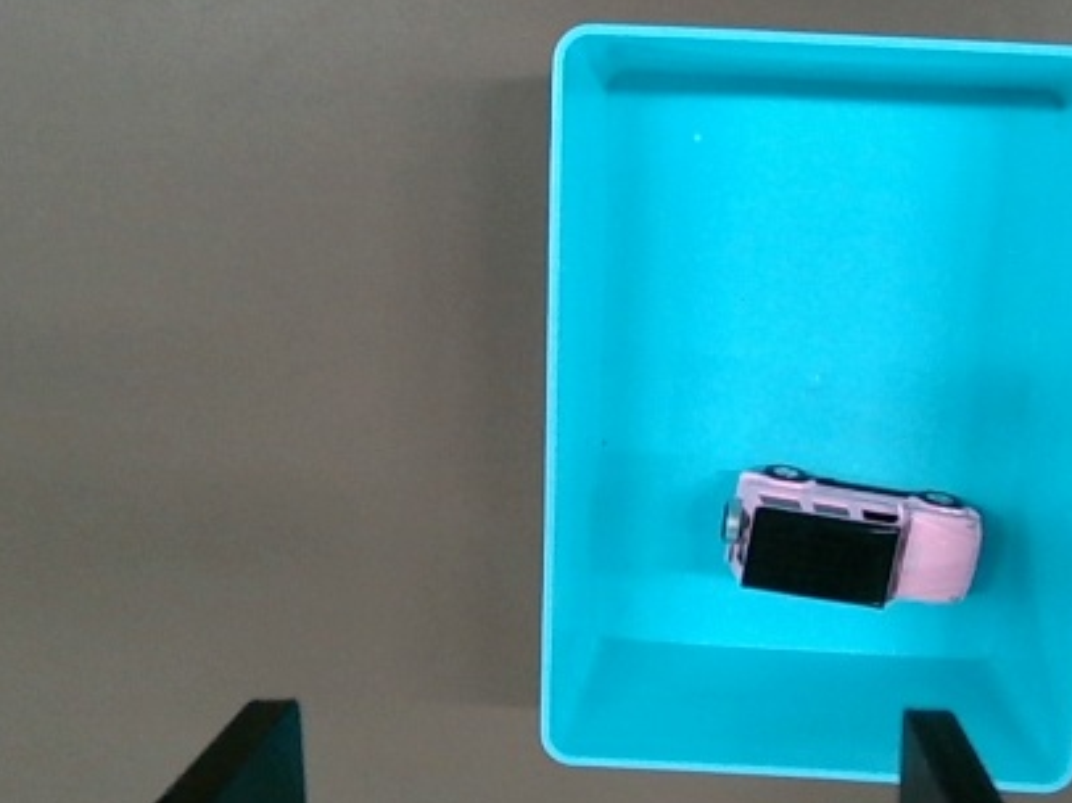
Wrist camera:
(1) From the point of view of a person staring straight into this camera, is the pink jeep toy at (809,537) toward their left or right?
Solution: left
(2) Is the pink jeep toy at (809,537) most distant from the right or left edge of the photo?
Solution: left
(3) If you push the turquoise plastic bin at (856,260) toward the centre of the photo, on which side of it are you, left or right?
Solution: right
